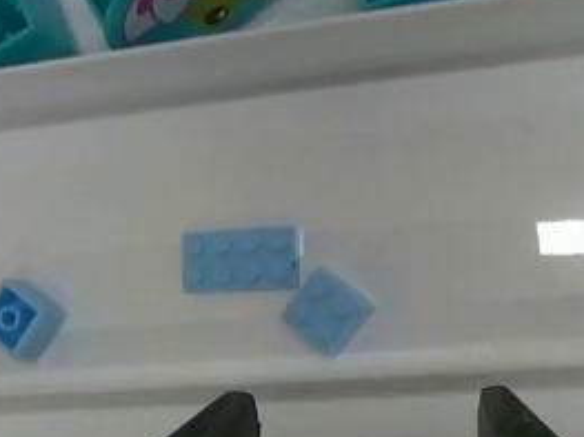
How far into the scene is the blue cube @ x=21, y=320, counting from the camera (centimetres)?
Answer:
23.2 centimetres
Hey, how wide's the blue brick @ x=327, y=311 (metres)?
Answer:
0.017 metres
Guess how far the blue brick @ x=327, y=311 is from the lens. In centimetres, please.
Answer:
21.5 centimetres
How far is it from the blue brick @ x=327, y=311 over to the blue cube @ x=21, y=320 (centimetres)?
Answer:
8.5 centimetres
